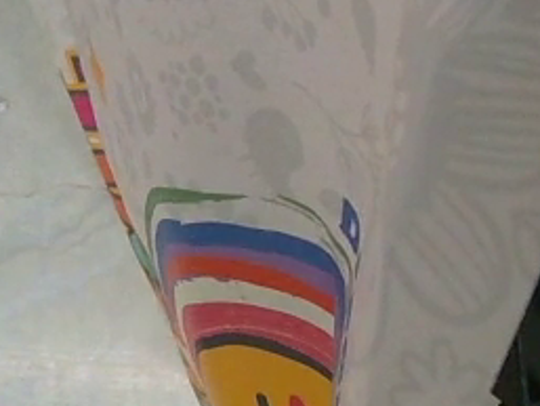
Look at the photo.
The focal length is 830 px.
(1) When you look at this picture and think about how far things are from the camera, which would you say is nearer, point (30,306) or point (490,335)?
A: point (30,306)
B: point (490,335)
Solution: B
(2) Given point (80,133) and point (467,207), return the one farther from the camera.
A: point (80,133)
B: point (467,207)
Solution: A
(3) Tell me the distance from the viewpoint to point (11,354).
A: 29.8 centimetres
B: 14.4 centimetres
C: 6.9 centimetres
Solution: A
